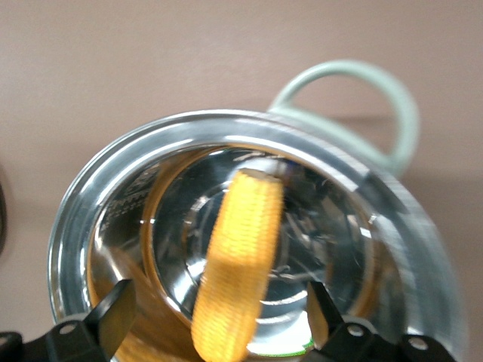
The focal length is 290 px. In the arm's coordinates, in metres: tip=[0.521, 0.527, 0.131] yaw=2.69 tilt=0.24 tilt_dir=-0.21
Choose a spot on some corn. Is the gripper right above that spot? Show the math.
Corn: pixel (241, 249)
Going straight down, the gripper lands at: (231, 274)
Gap right in the picture ≈ 0.006 m
Gap up in the picture ≈ 0.016 m
Picture right, in the arm's axes = (cos(yaw), sin(yaw)) = (cos(2.69), sin(2.69)) = (-0.900, 0.436)
Picture up, in the arm's axes = (-sin(yaw), cos(yaw)) = (-0.436, -0.900)
Move = gap right × picture right + gap up × picture up = 0.006 × (-0.900, 0.436) + 0.016 × (-0.436, -0.900) = (-0.012, -0.012) m
New position = tip + move = (0.521, 0.527) + (-0.012, -0.012) = (0.509, 0.515) m
Length of the move = √((-0.012)² + (-0.012)²) = 0.017 m
Lined up (within 0.02 m)? 0.017 < 0.02, so yes
